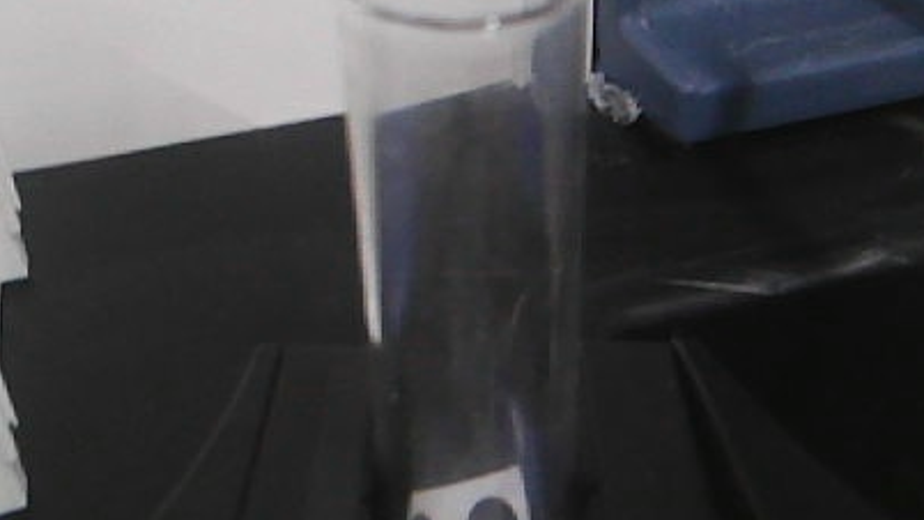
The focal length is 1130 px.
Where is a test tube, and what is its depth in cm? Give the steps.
Location: (463, 26)
Opposite edges: (366, 314), (575, 314)
Size in pixels = 575 - 366 = 209 px
True size: about 1.7 cm
Distance = focal length * true size / size in pixels = 1130 * 1.7 / 209 = 9.2 cm
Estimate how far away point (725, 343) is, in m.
0.525
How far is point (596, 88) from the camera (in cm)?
64.9
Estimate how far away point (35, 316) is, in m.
0.514
